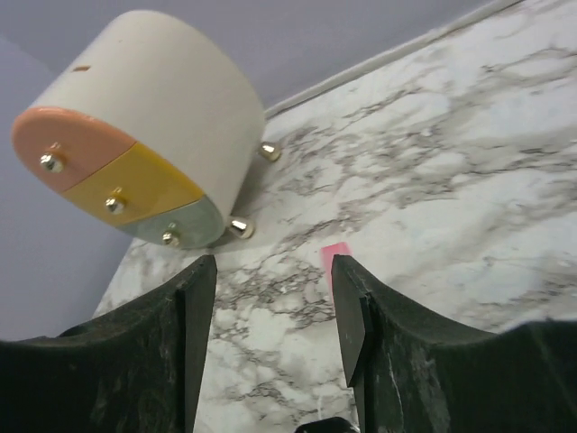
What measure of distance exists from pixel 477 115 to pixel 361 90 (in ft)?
0.588

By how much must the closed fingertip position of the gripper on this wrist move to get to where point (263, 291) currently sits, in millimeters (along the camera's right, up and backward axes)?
(-21, -58, -219)

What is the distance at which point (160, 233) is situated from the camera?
18.12 inches

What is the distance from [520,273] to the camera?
220 mm

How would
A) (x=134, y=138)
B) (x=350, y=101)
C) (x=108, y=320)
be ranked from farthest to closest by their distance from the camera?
(x=350, y=101)
(x=134, y=138)
(x=108, y=320)

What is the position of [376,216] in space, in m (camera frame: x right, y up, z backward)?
(0.078, 0.001, -0.323)

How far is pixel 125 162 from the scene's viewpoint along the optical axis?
1.101ft

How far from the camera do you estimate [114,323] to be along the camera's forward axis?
0.264 ft

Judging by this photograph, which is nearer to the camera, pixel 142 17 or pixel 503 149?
pixel 503 149

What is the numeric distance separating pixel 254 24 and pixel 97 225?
0.487m

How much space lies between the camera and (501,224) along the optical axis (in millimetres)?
245

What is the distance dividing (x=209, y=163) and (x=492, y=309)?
282mm

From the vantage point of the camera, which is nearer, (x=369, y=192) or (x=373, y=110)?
(x=369, y=192)

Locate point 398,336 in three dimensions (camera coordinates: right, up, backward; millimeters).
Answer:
(21, -23, -69)

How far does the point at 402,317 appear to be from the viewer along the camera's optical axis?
0.082 m

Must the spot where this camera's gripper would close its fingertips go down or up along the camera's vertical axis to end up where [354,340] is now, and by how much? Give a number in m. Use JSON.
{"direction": "down", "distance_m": 0.018}

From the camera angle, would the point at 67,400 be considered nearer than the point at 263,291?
Yes

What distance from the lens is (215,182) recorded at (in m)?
0.373

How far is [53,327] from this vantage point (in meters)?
0.623

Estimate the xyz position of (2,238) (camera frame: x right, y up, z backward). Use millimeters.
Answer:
(-485, -34, -590)

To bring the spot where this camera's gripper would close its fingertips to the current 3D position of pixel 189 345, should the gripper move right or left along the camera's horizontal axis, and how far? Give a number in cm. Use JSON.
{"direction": "left", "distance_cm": 2.3}

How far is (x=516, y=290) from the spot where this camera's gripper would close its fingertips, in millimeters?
163

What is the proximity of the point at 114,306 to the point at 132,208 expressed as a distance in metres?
0.265

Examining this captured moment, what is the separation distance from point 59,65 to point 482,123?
0.742 m

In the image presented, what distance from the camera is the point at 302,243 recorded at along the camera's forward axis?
0.370 m

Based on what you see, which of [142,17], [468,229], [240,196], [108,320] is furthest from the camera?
[240,196]

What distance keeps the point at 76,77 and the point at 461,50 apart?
0.388 metres
